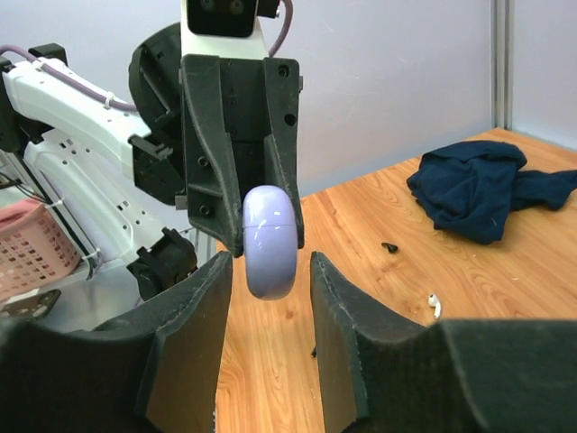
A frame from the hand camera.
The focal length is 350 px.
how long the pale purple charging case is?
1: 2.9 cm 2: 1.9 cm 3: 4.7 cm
3
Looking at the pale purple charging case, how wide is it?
2.1 cm
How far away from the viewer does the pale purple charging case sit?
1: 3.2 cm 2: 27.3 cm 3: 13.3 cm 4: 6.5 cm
3
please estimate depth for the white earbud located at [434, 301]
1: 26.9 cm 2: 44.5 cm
2
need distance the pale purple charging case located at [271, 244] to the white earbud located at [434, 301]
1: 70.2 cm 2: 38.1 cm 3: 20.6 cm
2
